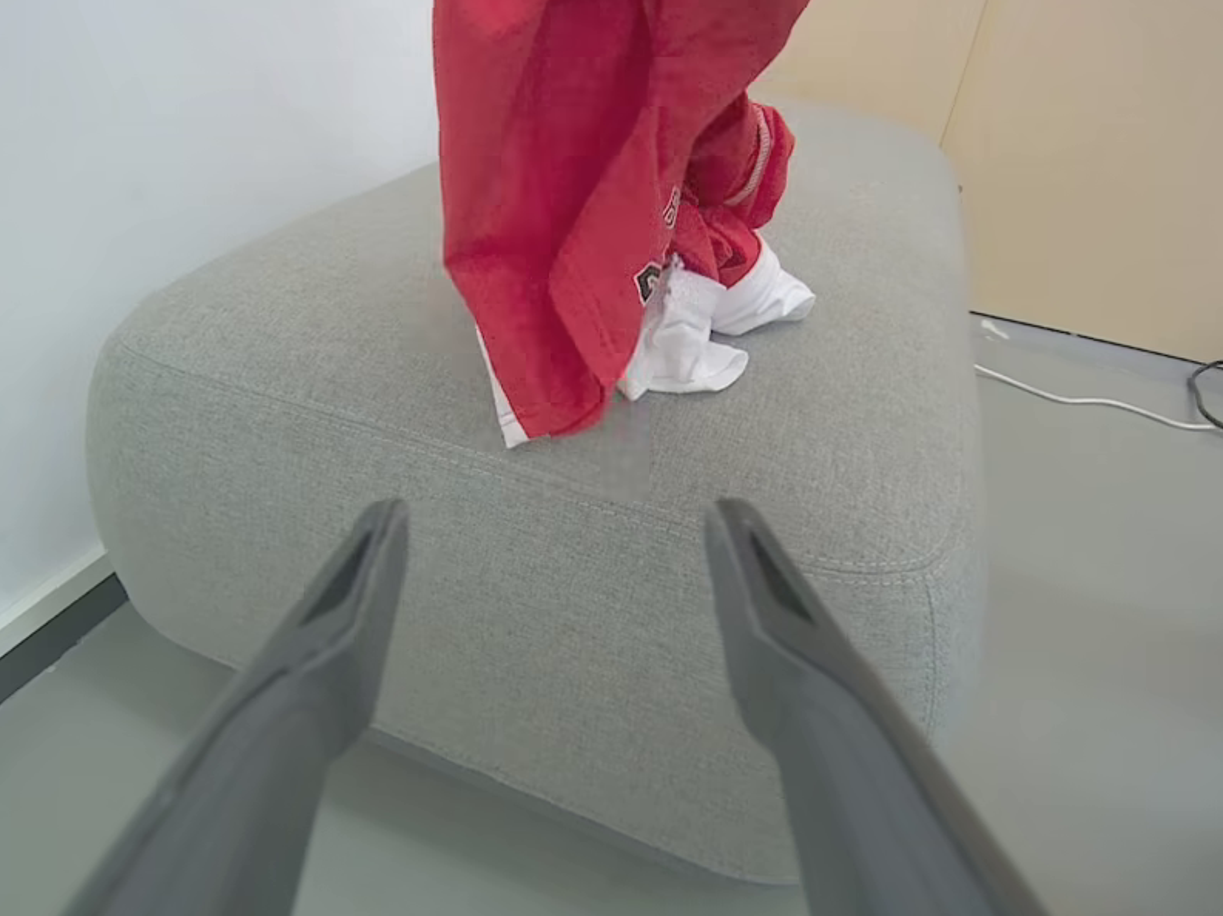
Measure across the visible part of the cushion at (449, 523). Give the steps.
Physical span ≈ 53.8 cm
Edge pixels: (107, 554), (979, 476)
Span in the image = √((979 - 107)² + (554 - 476)²) = 875 px
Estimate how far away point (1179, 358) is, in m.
1.269
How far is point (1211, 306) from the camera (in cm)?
120.5
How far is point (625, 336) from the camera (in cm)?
34.0
